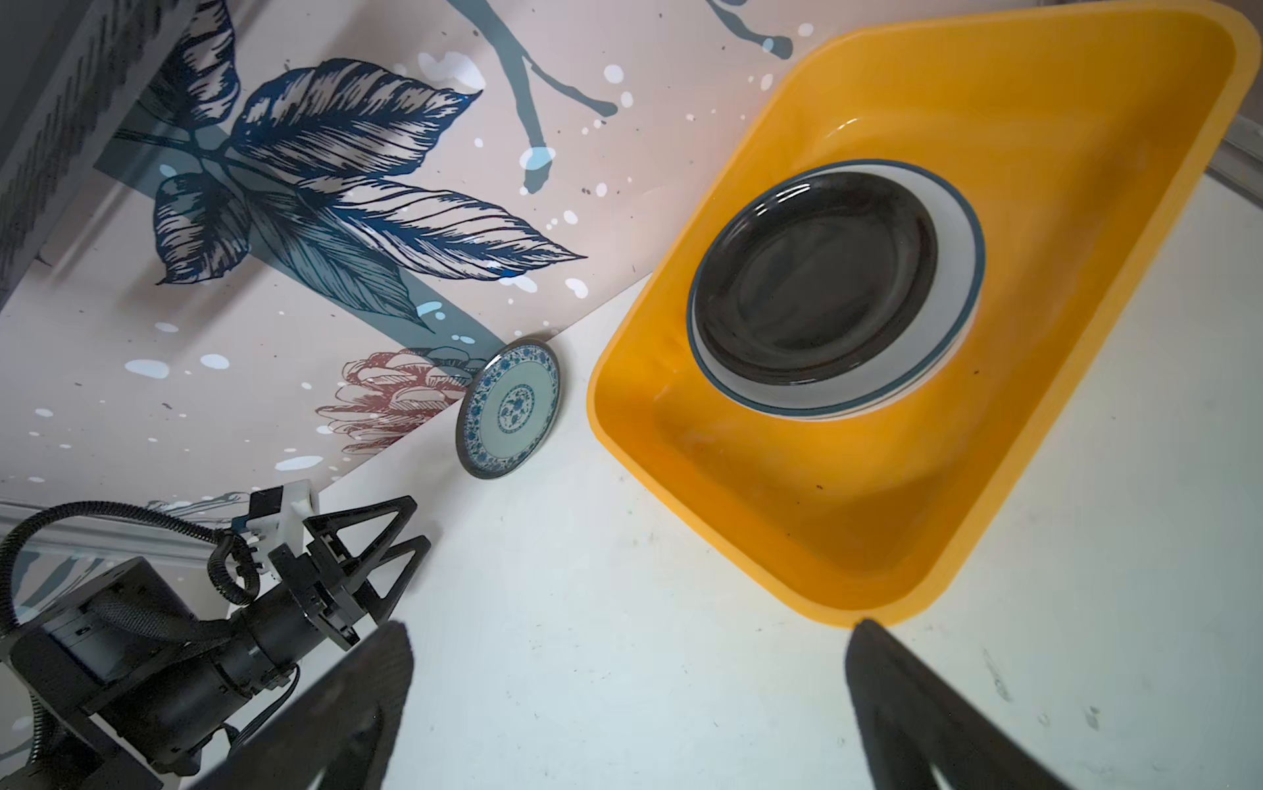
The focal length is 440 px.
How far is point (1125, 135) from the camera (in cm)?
26.7
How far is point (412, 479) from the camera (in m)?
0.542
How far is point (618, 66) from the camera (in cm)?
33.7
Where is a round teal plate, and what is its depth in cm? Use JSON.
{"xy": [515, 390], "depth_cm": 49.6}
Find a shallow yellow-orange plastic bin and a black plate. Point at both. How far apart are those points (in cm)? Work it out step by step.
Shallow yellow-orange plastic bin: at (1067, 110), depth ≈ 28.3 cm
Black plate: at (817, 267), depth ≈ 30.1 cm
Difference across the image ≈ 17.8 cm
Depth difference = 30.1 − 28.3 = 1.8 cm
Distance = √(difference across the image² + depth difference²) = √(17.8² + 1.8²) = 17.9 cm
